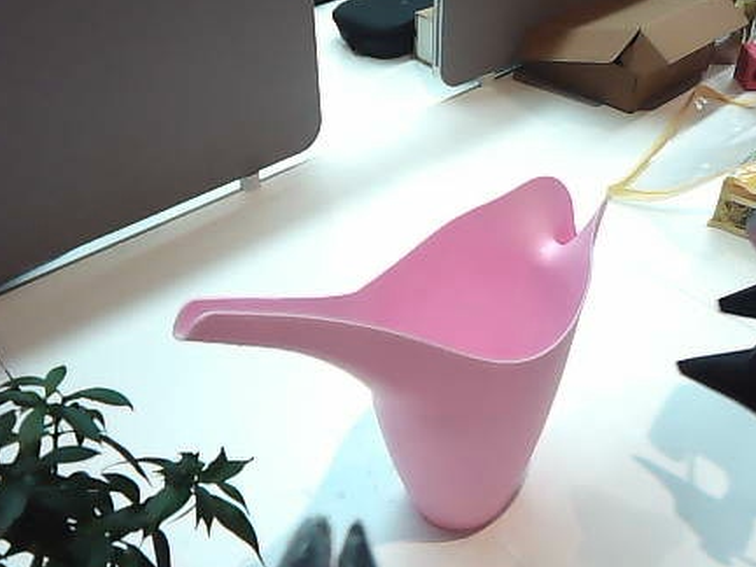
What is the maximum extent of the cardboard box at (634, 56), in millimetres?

around 277 millimetres

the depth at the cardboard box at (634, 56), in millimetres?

around 1025 millimetres

